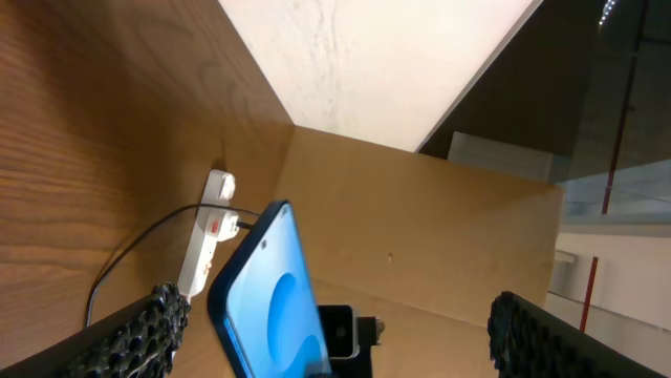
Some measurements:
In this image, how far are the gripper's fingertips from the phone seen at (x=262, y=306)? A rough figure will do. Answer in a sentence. The straight-line distance between the gripper tips and the phone seen at (x=262, y=306) is 56 millimetres.
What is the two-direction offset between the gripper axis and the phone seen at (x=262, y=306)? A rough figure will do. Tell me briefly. You'd move 30 millimetres to the left and 33 millimetres down.
